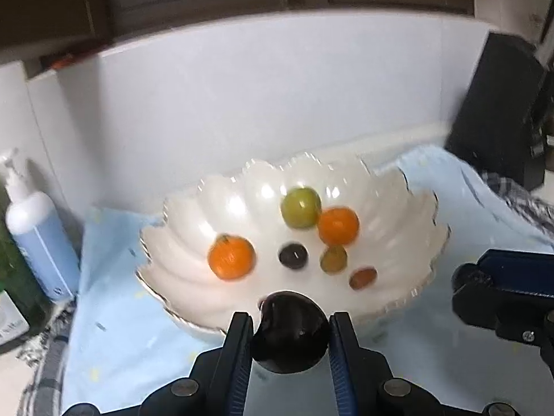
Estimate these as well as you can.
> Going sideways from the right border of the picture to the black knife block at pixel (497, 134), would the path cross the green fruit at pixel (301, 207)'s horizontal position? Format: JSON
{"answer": "no"}
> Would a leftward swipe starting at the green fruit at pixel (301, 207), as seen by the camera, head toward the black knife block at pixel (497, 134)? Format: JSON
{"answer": "no"}
